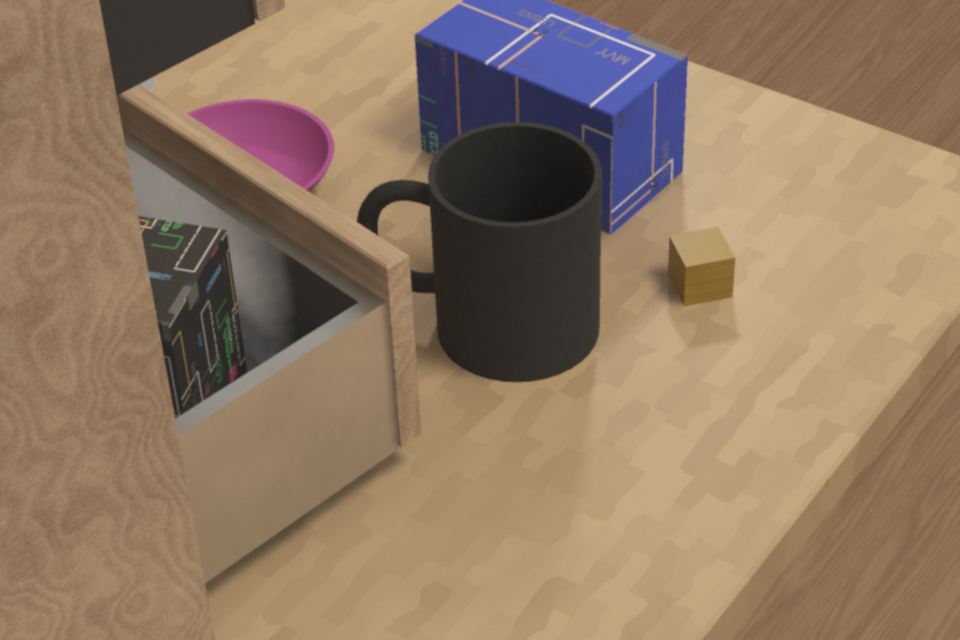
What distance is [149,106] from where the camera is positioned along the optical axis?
888 millimetres

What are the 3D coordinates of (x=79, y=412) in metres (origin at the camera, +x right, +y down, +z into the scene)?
(-0.136, 0.031, 0.676)

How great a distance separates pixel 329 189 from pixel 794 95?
1.76m

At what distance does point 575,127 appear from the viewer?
97.0cm

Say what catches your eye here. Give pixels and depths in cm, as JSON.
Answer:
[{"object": "block", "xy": [701, 266], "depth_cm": 94.1}, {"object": "mug", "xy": [509, 271], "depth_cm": 87.5}]

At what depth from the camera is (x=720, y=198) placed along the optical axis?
3.340 ft

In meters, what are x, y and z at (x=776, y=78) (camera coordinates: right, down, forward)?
(0.407, -0.331, 2.732)

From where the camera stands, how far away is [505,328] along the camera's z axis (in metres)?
0.90

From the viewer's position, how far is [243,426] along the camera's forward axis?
30.79 inches

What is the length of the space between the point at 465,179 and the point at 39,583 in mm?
311

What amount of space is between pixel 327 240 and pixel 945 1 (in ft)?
7.26

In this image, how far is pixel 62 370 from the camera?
0.66 m

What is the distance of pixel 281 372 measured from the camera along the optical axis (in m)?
0.78

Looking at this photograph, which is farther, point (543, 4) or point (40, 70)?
point (543, 4)

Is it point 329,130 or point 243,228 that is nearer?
point 243,228

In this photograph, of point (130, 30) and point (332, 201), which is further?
point (332, 201)

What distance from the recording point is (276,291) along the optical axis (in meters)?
0.86

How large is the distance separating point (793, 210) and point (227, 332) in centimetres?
31.2
